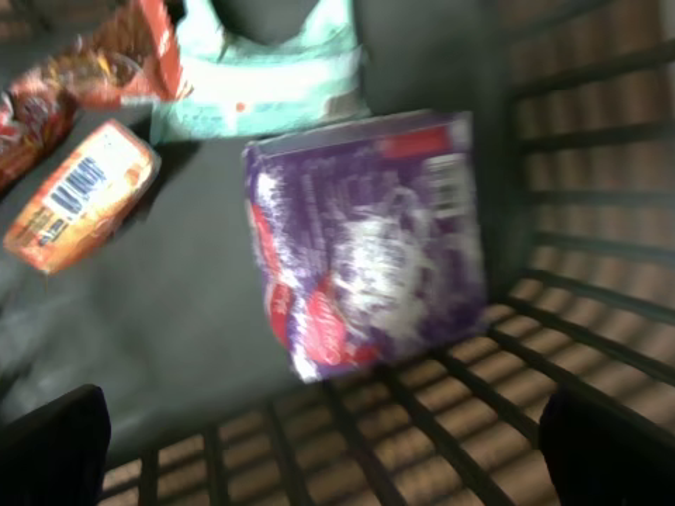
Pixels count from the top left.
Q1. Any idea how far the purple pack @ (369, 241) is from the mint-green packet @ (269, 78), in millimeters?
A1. It's about 96 mm.

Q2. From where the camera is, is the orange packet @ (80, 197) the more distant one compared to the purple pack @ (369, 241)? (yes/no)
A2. no

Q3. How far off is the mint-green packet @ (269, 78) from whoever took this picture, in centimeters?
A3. It's about 22.8 cm away.

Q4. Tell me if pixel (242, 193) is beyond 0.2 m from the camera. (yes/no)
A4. yes

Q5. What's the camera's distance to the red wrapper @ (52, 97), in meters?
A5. That's 0.203 m.

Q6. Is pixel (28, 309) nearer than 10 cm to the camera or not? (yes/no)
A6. no

